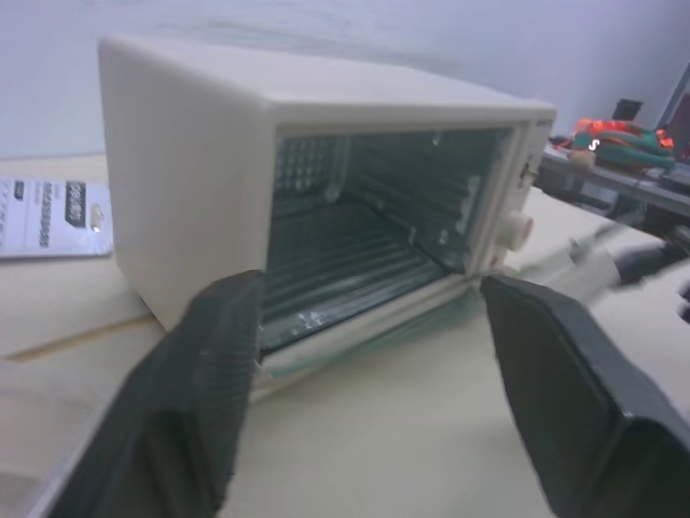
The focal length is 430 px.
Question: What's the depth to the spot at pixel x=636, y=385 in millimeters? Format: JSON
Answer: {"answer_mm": 61}

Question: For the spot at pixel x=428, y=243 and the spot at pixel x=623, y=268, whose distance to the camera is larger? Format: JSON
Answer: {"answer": "spot at pixel x=428, y=243"}

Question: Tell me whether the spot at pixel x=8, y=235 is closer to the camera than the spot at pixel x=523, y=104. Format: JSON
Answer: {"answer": false}

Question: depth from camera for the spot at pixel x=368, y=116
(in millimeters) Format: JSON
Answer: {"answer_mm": 185}

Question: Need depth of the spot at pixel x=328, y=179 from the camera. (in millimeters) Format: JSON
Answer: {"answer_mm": 438}

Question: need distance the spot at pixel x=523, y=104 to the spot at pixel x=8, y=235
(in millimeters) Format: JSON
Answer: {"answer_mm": 420}

